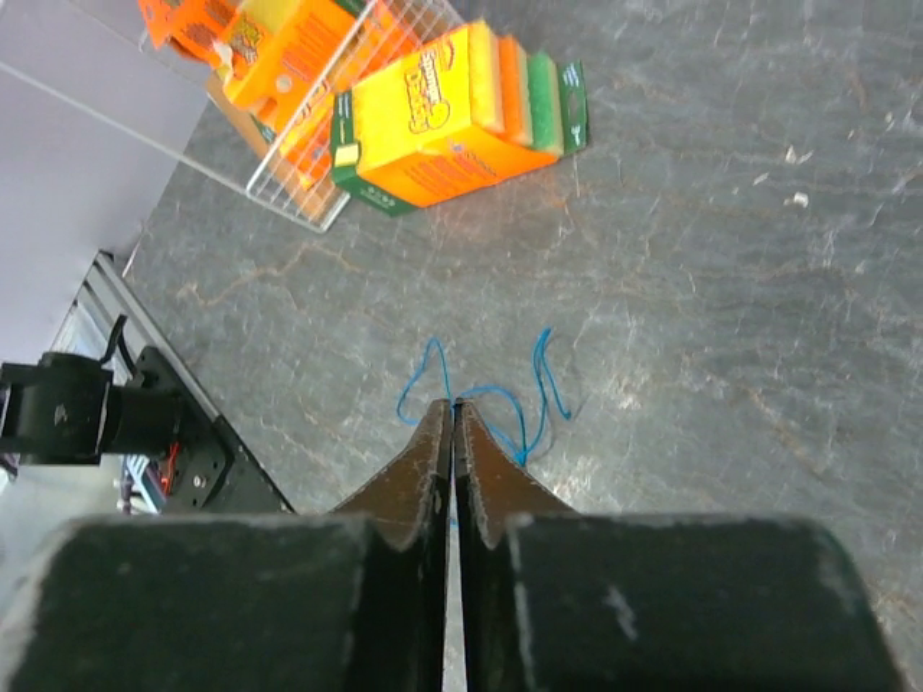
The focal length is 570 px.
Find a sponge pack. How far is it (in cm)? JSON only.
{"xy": [469, 114], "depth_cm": 32.7}
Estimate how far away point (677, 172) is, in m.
0.322
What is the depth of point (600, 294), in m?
0.334
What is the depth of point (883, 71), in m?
0.275
